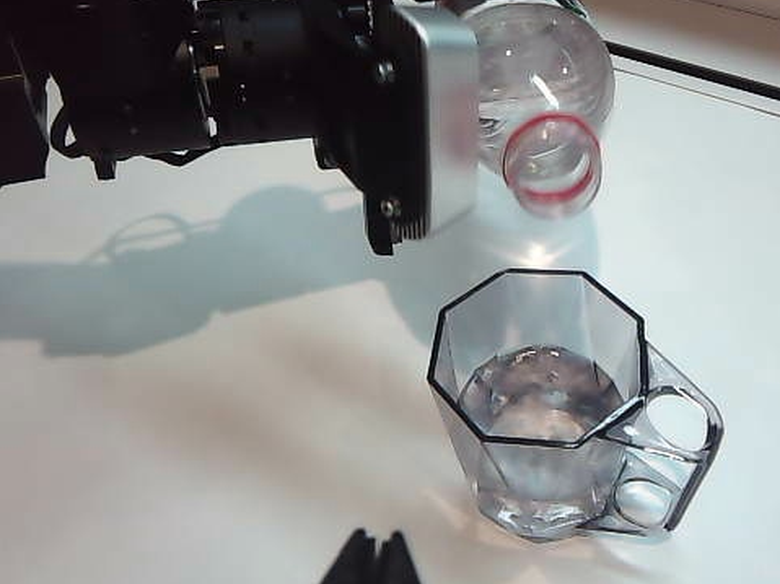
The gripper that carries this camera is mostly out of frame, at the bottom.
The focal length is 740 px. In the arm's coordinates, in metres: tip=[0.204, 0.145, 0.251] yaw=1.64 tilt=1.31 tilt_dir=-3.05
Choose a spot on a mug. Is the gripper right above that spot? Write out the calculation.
Mug: pixel (588, 456)
Going straight down, the gripper lands: below the picture
Offset right in the picture ≈ 0.044 m
Offset up in the picture ≈ 0.092 m
Picture right, in the arm's axes = (cos(yaw), sin(yaw)) = (cos(1.64), sin(1.64)) = (-0.069, 0.998)
Picture up, in the arm's axes = (-sin(yaw), cos(yaw)) = (-0.998, -0.069)
Move = offset right × picture right + offset up × picture up = 0.044 × (-0.069, 0.998) + 0.092 × (-0.998, -0.069) = (-0.095, 0.038) m
New position = tip + move = (0.204, 0.145) + (-0.095, 0.038) = (0.109, 0.183) m
Distance to move = √((-0.095)² + 0.038²) = 0.102 m
Lined up (within 0.02 m)? 0.102 ≥ 0.02, so no
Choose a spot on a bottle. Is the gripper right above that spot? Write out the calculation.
Bottle: pixel (547, 78)
Going straight down, the gripper lands: below the picture
Offset right in the picture ≈ 0.036 m
Offset up in the picture ≈ 0.186 m
Picture right, in the arm's axes = (cos(yaw), sin(yaw)) = (cos(1.64), sin(1.64)) = (-0.069, 0.998)
Picture up, in the arm's axes = (-sin(yaw), cos(yaw)) = (-0.998, -0.069)
Move = offset right × picture right + offset up × picture up = 0.036 × (-0.069, 0.998) + 0.186 × (-0.998, -0.069) = (-0.188, 0.023) m
New position = tip + move = (0.204, 0.145) + (-0.188, 0.023) = (0.016, 0.168) m
Distance to move = √((-0.188)² + 0.023²) = 0.189 m
Lined up (within 0.02 m)? 0.189 ≥ 0.02, so no
